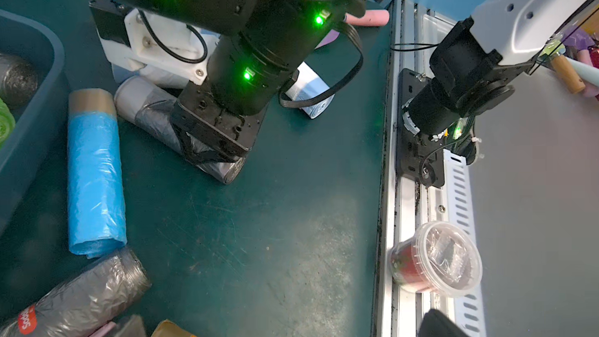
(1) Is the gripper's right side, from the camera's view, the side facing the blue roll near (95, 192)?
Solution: no
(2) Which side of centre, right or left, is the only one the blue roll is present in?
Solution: left
